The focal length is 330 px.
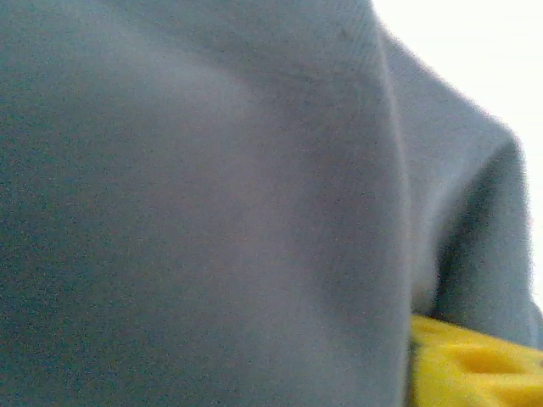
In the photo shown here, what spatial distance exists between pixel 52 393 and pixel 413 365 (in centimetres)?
7.2

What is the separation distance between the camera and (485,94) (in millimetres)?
179

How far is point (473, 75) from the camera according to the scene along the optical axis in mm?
182

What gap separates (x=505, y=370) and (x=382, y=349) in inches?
0.95

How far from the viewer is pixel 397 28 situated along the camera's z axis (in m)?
0.197

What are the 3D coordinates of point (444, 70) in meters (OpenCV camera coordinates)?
(0.100, -0.076, 0.186)

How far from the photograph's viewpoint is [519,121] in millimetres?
173

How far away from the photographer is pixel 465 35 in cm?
18.7

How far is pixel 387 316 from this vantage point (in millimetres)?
79

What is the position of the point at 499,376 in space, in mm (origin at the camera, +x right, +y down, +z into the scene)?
(42, 31, 60)

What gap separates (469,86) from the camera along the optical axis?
18.2cm

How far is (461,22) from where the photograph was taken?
0.189 meters

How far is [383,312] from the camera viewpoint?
0.079 metres

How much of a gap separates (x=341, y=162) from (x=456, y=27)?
0.161 metres

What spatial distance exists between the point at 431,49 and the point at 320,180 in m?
0.155

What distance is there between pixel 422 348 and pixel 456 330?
0.038ft

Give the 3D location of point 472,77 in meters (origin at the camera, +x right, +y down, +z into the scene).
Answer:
(0.113, -0.070, 0.182)

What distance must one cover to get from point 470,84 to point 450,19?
0.140 feet
